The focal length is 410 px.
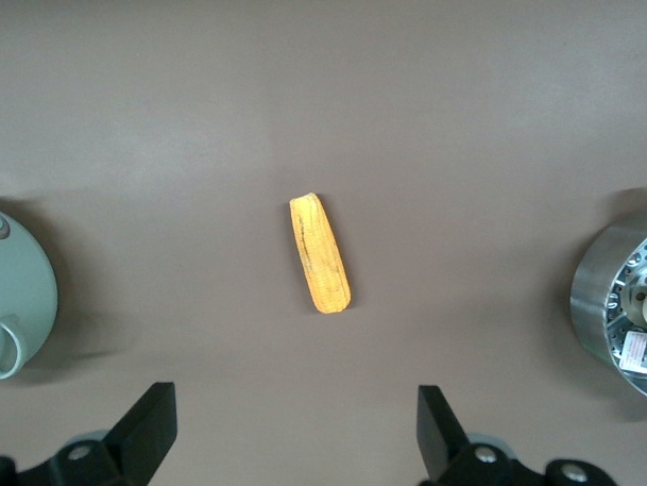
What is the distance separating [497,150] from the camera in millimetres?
520

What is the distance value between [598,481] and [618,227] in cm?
51.4

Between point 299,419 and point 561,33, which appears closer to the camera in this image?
point 561,33

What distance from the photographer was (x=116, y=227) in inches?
22.29

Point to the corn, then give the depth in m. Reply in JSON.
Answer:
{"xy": [320, 253], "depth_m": 0.511}

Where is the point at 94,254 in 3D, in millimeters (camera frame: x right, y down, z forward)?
(-321, 16, 574)

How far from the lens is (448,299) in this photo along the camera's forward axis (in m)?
0.553

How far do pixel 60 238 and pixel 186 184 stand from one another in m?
0.200

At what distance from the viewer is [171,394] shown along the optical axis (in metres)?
0.152

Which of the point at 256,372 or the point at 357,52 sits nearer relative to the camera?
the point at 357,52

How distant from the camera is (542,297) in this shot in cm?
54.4

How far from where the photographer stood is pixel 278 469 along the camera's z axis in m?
0.608

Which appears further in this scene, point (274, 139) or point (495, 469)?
point (274, 139)

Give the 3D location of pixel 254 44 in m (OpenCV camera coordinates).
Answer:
(-0.087, -0.251, 0.519)

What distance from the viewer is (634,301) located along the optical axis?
0.526 meters

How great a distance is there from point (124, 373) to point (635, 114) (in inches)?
30.31

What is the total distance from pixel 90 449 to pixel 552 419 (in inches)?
24.96

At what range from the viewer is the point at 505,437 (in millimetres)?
579
